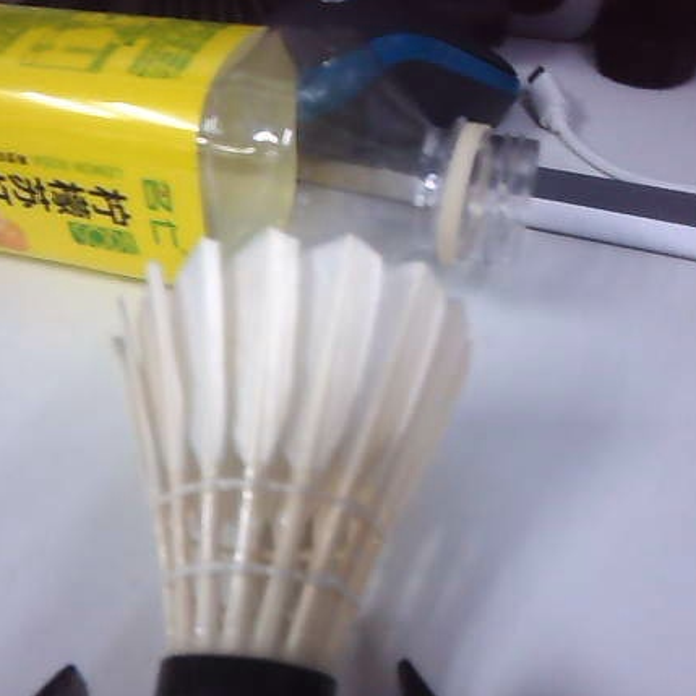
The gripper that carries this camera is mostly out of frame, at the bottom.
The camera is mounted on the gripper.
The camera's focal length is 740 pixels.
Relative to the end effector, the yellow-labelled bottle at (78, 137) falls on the left.
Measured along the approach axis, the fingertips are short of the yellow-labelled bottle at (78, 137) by 106 millimetres.
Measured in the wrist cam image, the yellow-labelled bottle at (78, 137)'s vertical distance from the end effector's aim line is 43 millimetres up.
